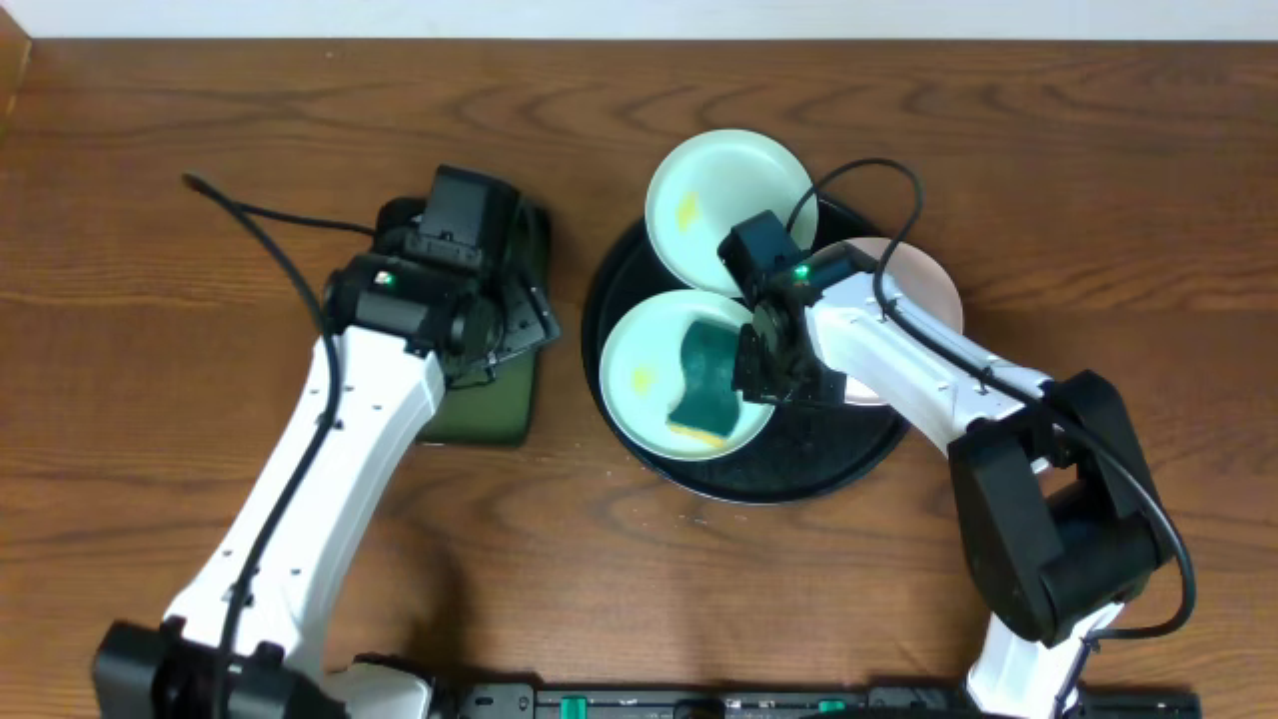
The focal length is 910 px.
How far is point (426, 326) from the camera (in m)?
0.50
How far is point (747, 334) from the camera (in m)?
0.84
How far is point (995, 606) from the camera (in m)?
0.52
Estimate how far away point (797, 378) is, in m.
0.78
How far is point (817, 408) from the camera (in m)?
0.83
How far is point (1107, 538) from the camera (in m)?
0.48
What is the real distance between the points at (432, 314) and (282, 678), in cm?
20.1
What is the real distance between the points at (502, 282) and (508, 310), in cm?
2.2
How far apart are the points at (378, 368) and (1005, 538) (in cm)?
33.9
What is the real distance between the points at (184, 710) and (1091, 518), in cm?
47.3
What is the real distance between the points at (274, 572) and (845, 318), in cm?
37.7
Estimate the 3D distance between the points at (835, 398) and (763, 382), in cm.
6.5
